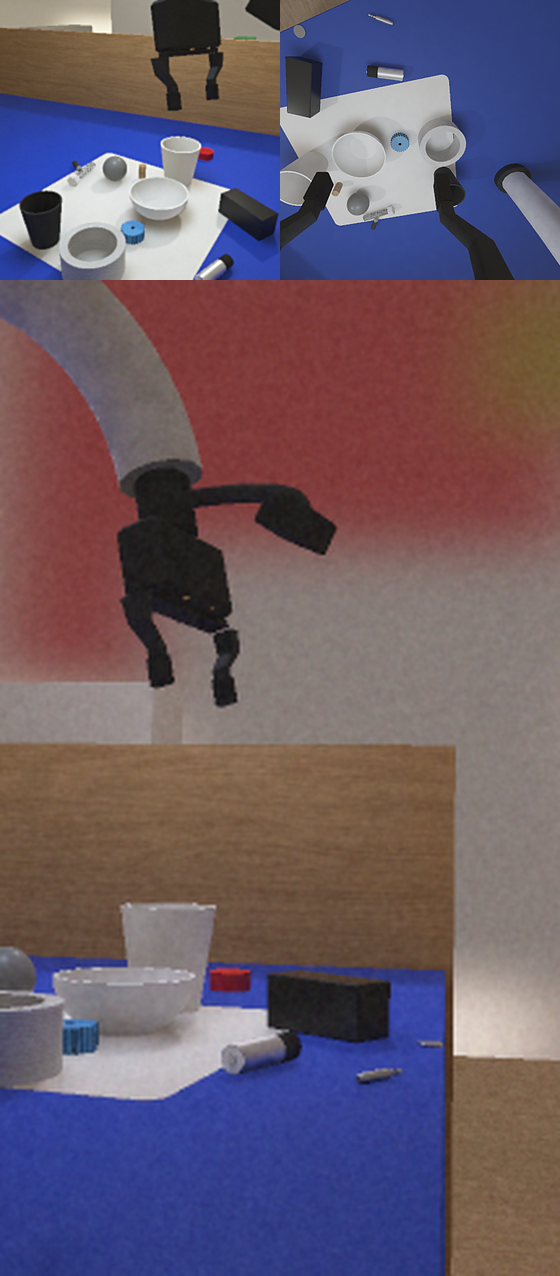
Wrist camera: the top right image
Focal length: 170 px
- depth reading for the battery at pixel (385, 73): 32.1 centimeters
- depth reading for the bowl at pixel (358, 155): 41.1 centimeters
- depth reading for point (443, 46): 33.3 centimeters
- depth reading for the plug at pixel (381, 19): 29.5 centimeters
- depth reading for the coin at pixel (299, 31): 29.1 centimeters
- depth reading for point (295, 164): 32.8 centimeters
